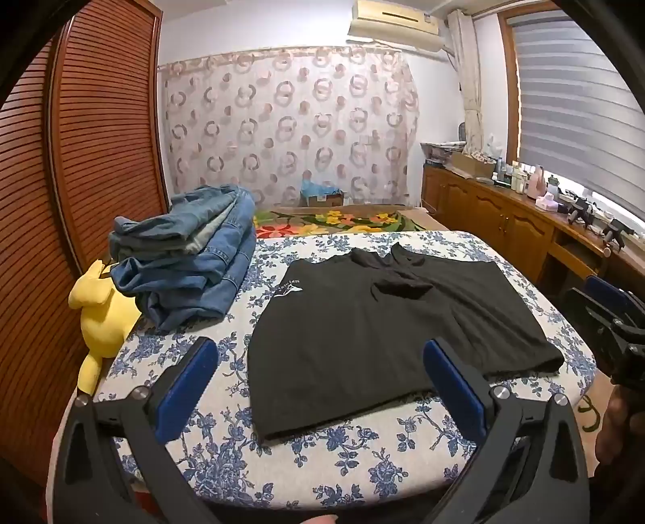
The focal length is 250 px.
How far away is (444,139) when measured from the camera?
2014 millimetres

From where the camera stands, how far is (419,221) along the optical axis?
138.9cm

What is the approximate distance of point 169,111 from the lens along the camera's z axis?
156.8cm

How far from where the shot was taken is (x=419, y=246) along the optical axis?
0.48 metres

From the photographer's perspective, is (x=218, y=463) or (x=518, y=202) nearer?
(x=218, y=463)

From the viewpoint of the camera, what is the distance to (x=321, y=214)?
4.829 feet

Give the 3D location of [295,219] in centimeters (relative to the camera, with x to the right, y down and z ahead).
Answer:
(-14.9, -28.1, 141.0)

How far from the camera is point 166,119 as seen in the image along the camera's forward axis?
1.60 meters

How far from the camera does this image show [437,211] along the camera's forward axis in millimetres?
2049

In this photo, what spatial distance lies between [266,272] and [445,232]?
42.4 cm

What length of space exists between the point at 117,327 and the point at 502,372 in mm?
702

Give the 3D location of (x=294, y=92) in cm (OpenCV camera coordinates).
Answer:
(-22.5, -147.6, 170.3)

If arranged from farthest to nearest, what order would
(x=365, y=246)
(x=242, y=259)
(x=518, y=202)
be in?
1. (x=518, y=202)
2. (x=365, y=246)
3. (x=242, y=259)

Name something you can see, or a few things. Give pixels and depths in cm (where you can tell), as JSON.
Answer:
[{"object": "wooden slatted wardrobe", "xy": [80, 141]}, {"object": "wooden cabinet", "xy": [500, 217], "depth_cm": 127.3}, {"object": "yellow plush toy", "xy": [100, 318]}]

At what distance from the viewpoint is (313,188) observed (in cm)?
207.5

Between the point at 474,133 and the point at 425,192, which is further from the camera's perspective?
the point at 425,192

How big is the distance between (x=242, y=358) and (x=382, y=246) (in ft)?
1.12

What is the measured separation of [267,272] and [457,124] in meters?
2.58
